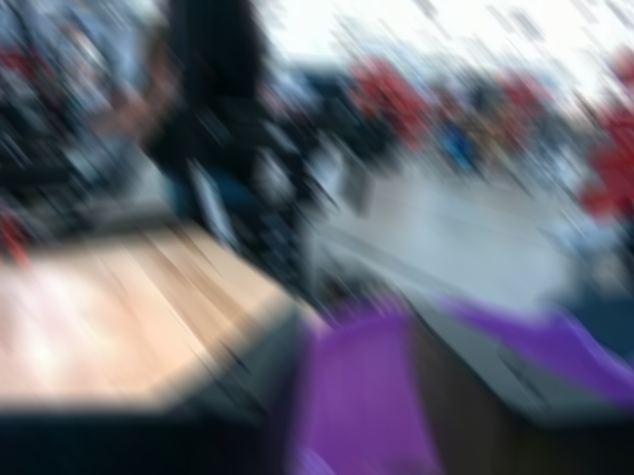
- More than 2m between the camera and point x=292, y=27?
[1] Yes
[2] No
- [1] Yes
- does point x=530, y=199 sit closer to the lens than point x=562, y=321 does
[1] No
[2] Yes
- [1] No
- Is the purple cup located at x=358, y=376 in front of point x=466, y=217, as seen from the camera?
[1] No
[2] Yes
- [2] Yes
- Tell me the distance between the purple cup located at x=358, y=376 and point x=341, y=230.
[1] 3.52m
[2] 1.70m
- [1] 3.52m
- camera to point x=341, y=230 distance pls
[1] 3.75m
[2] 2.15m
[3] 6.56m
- [1] 3.75m
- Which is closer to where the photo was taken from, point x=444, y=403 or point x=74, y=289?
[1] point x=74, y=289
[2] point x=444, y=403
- [2] point x=444, y=403
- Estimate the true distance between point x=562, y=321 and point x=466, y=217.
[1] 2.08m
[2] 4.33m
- [2] 4.33m
